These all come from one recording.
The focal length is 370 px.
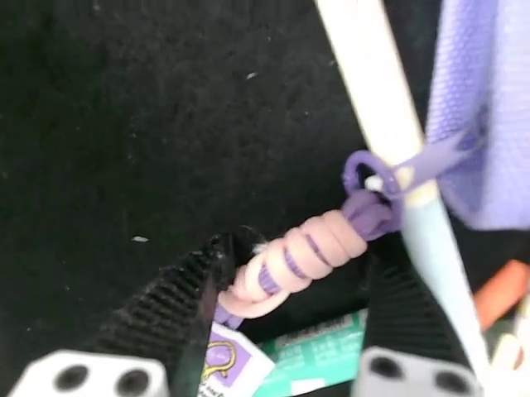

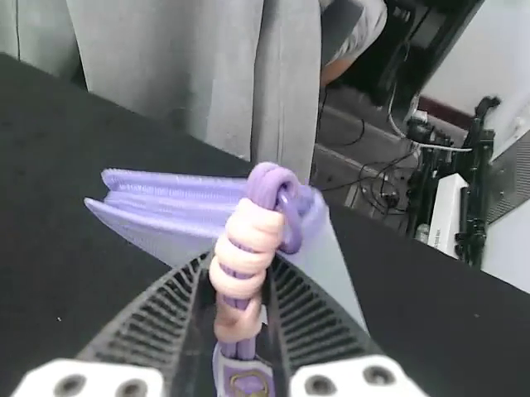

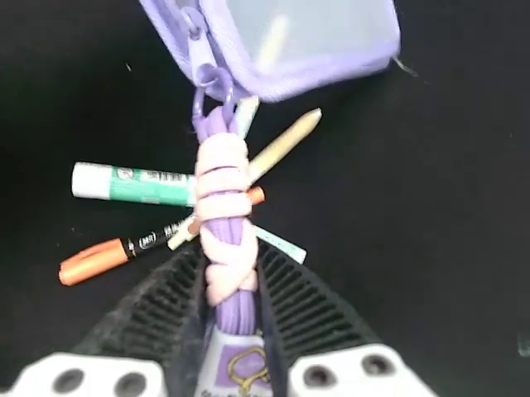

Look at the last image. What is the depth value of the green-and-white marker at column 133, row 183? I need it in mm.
230mm
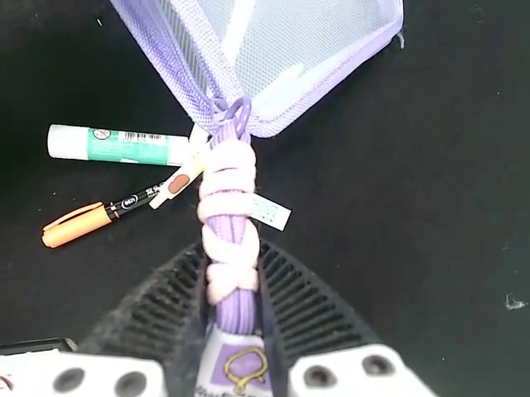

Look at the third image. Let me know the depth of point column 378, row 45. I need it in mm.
262mm
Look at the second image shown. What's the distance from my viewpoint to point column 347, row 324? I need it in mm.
91mm
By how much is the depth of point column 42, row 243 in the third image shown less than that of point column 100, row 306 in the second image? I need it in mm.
72mm
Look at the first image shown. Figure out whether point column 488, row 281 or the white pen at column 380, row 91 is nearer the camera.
the white pen at column 380, row 91
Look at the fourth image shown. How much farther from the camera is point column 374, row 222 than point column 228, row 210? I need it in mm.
181mm
